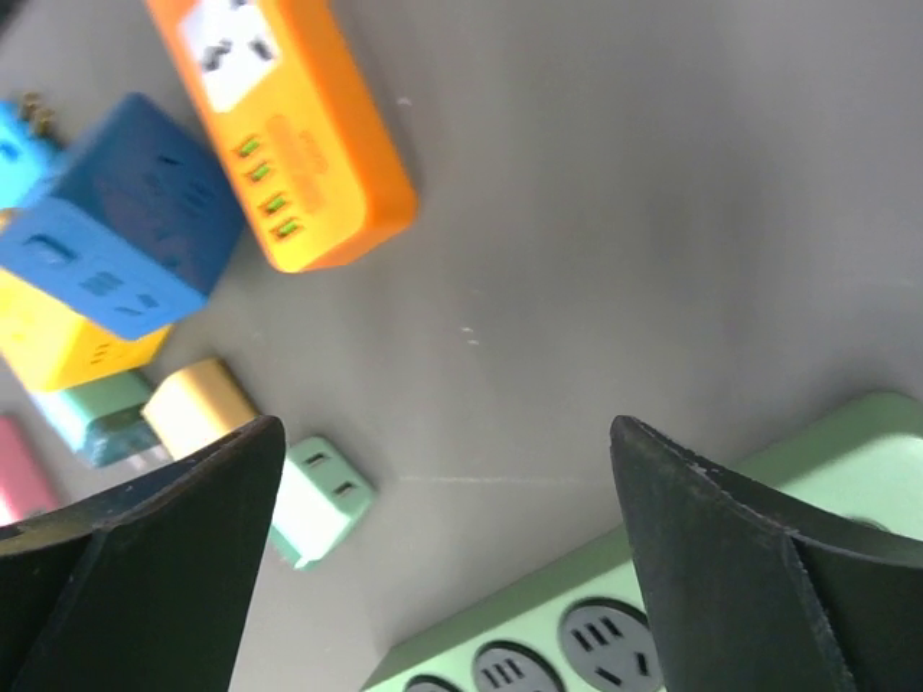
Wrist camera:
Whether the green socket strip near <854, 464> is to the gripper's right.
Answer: Yes
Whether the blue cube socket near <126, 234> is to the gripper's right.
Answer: No
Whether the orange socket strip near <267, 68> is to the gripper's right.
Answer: No
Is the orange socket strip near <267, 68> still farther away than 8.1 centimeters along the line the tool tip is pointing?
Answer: Yes
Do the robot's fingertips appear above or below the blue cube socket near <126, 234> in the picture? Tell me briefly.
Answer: The robot's fingertips appear below the blue cube socket near <126, 234> in the picture.
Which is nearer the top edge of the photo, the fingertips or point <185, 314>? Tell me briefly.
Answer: Point <185, 314> is closer to the top edge than the fingertips.
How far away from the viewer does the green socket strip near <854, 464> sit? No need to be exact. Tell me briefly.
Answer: Maybe 14 centimeters.
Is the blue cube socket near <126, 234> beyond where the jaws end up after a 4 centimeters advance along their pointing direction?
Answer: Yes
